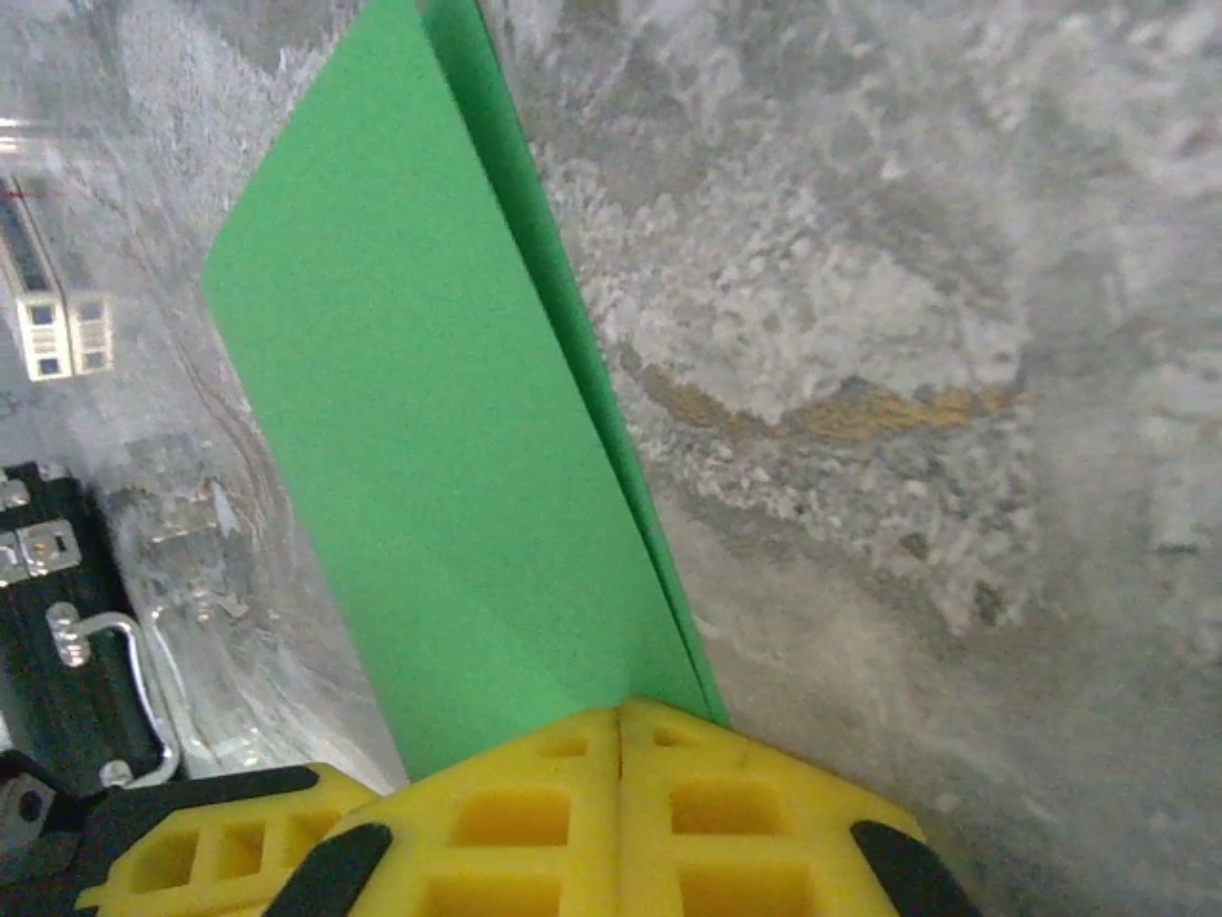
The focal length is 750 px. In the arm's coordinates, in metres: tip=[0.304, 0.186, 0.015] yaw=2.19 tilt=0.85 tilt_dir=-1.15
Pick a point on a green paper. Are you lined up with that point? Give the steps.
Green paper: at (426, 421)
Going straight down, the gripper lands at: (636, 732)
Error right in the image ≈ -0.042 m
Error up in the image ≈ 0.034 m
Image right, in the arm's axes = (cos(yaw), sin(yaw)) = (cos(2.19), sin(2.19)) = (-0.580, 0.814)
Image up, in the arm's axes = (-sin(yaw), cos(yaw)) = (-0.814, -0.580)
Move = error right × image right + error up × image up = -0.042 × (-0.580, 0.814) + 0.034 × (-0.814, -0.580) = (-0.003, -0.054) m
Target = tip + move = (0.304, 0.186) + (-0.003, -0.054) = (0.301, 0.132) m
Distance to move = √((-0.003)² + (-0.054)²) = 0.054 m
Lined up (within 0.02 m)? 0.054 ≥ 0.02, so no
